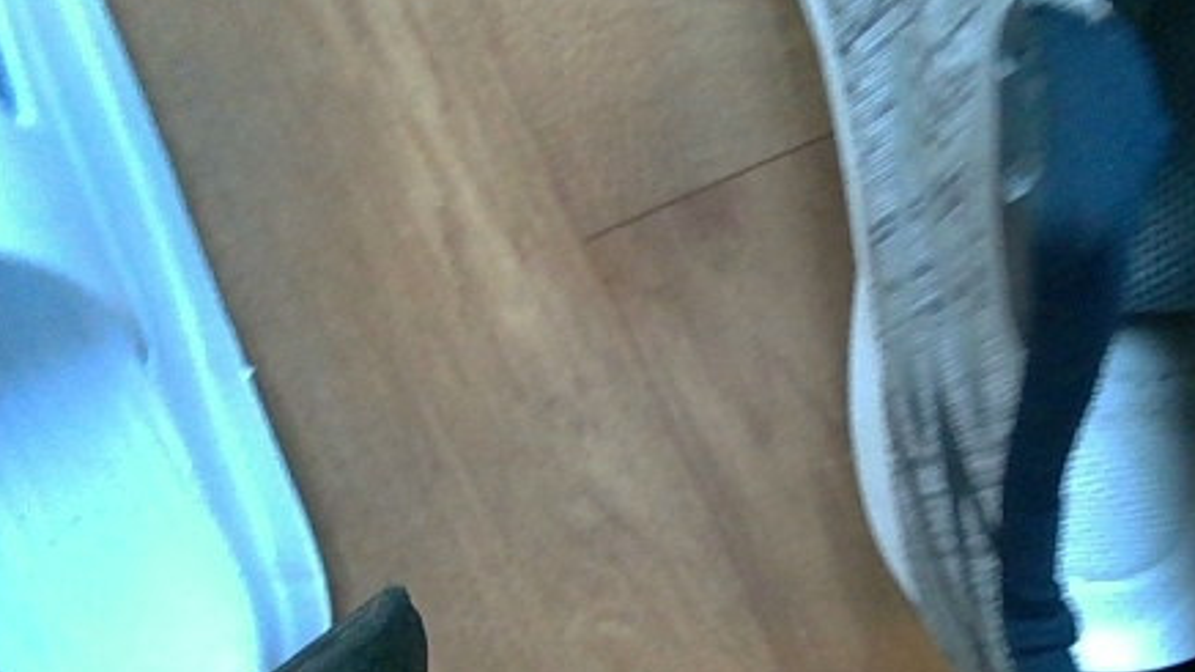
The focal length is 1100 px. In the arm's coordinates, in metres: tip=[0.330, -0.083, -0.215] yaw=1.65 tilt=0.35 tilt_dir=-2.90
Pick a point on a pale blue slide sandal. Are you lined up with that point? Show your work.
Pale blue slide sandal: at (53, 355)
Going straight down, the gripper lands at: (830, 386)
Offset right in the image: about -0.162 m
Offset up in the image: about 0.004 m
Image right, in the arm's axes = (cos(yaw), sin(yaw)) = (cos(1.65), sin(1.65)) = (-0.079, 0.997)
Image up, in the arm's axes = (-sin(yaw), cos(yaw)) = (-0.997, -0.079)
Move = offset right * image right + offset up * image up = -0.162 * (-0.079, 0.997) + 0.004 * (-0.997, -0.079) = (0.009, -0.162) m
Target = tip + move = (0.330, -0.083) + (0.009, -0.162) = (0.339, -0.245) m
Length of the move = sqrt(0.009^2 + (-0.162)^2) = 0.162 m
Lined up (within 0.02 m)? 0.162 >= 0.02, so no
